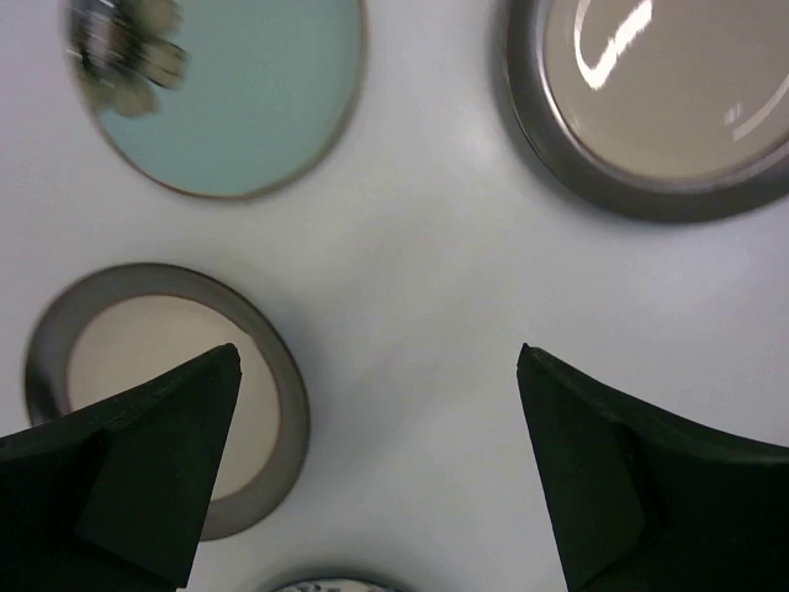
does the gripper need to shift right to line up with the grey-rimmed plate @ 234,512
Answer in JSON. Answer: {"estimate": false}
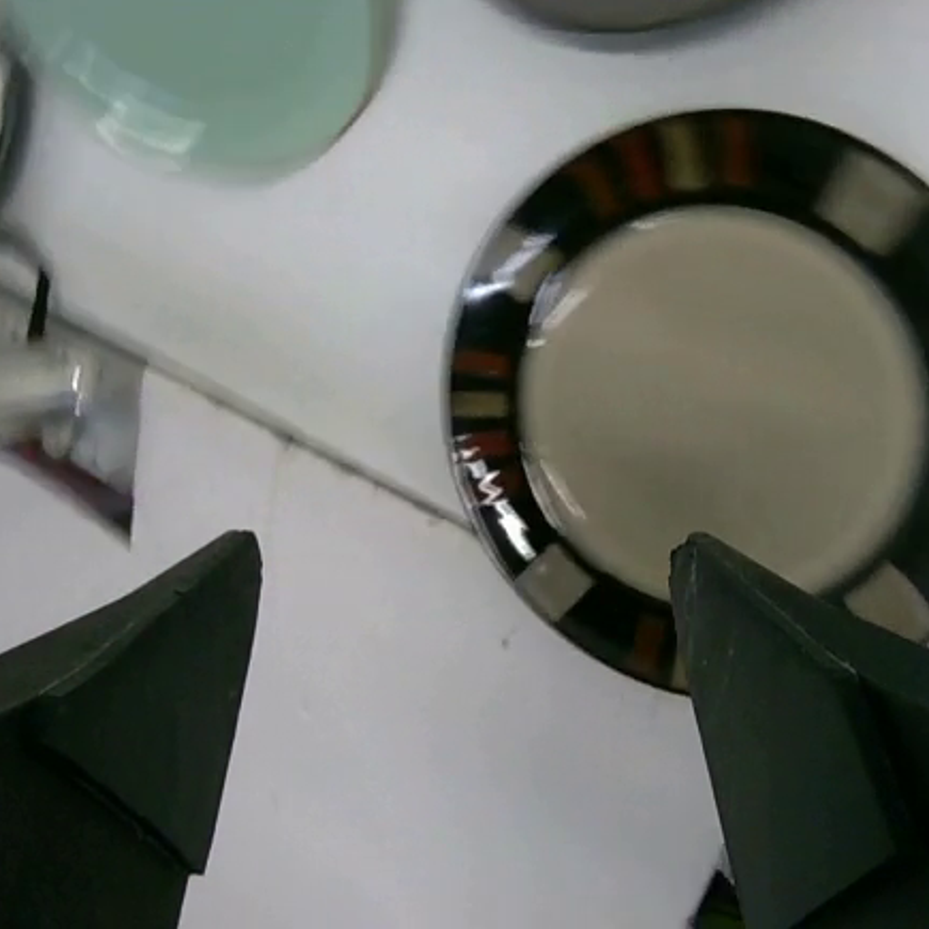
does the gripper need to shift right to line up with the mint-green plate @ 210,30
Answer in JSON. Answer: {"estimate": false}
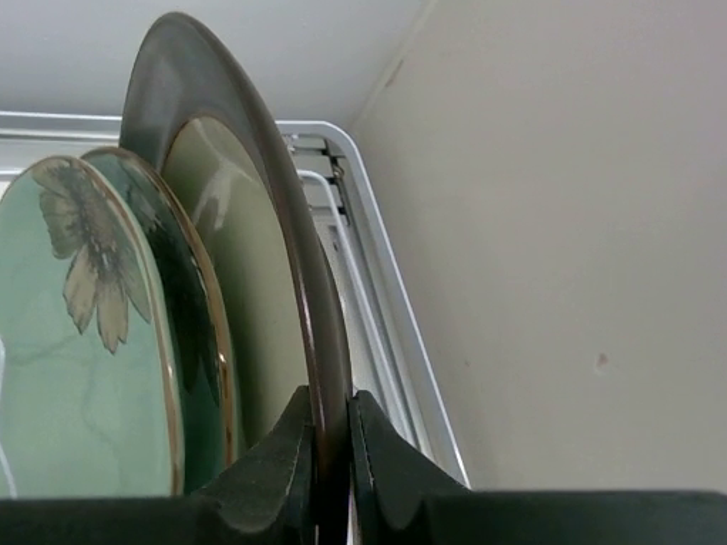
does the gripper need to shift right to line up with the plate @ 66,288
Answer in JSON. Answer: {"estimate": false}
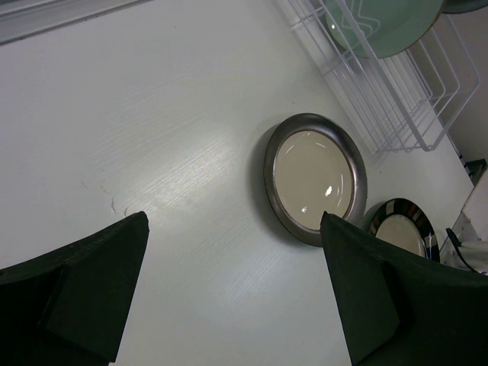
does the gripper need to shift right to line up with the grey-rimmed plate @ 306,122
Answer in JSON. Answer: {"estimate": true}
